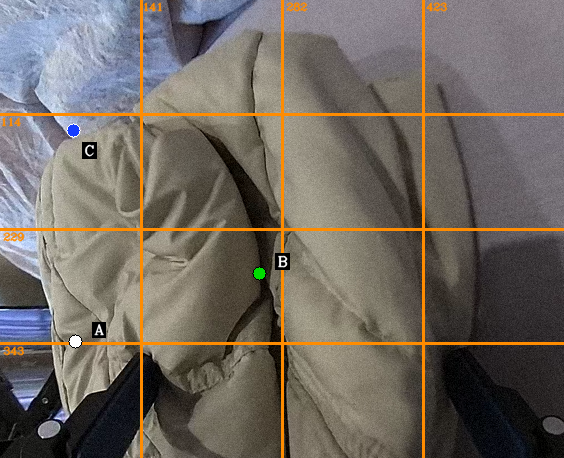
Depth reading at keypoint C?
It's about 342 mm away.
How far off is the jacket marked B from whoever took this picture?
110 mm, roughly.
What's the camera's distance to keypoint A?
126 mm from the camera.
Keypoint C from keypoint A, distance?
Approximately 312 mm.
